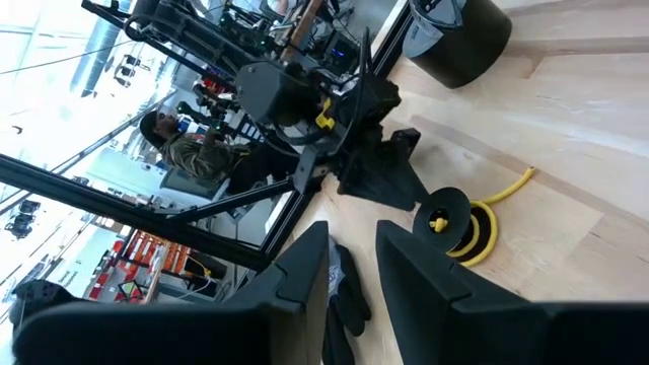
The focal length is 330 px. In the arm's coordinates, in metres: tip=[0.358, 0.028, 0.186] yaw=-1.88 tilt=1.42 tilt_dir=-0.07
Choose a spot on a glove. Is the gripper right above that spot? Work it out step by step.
Glove: pixel (348, 309)
Going straight down, the gripper lands: below the picture
Offset right in the picture ≈ -0.204 m
Offset up in the picture ≈ 0.129 m
Picture right, in the arm's axes = (cos(yaw), sin(yaw)) = (cos(-1.88), sin(-1.88)) = (-0.304, -0.953)
Picture up, in the arm's axes = (-sin(yaw), cos(yaw)) = (0.953, -0.304)
Move = offset right × picture right + offset up × picture up = -0.204 × (-0.304, -0.953) + 0.129 × (0.953, -0.304) = (0.185, 0.155) m
Goal = tip + move = (0.358, 0.028) + (0.185, 0.155) = (0.543, 0.183) m
Distance to move = √(0.185² + 0.155²) = 0.241 m
Lined up (within 0.02 m)? 0.241 ≥ 0.02, so no
